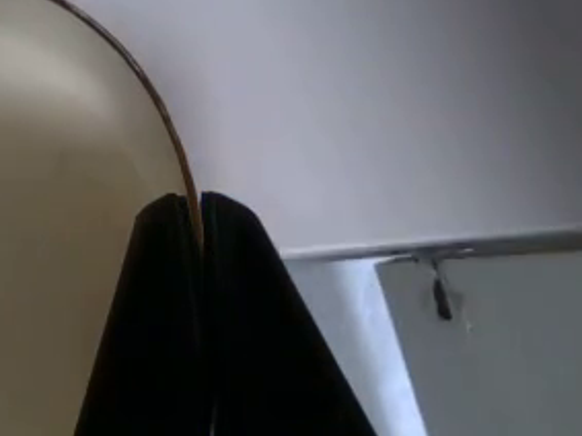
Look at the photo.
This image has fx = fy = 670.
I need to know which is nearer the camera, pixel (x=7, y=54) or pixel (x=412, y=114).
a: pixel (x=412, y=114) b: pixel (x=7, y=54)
b: pixel (x=7, y=54)

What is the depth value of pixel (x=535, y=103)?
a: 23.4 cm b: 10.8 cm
a: 23.4 cm

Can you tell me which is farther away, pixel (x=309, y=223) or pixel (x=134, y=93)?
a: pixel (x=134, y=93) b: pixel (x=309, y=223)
b: pixel (x=309, y=223)

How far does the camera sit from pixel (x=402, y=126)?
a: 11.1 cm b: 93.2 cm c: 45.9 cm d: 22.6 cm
d: 22.6 cm

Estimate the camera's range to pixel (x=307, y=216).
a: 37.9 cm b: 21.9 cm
b: 21.9 cm

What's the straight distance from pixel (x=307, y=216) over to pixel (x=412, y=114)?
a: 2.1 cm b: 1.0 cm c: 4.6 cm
c: 4.6 cm

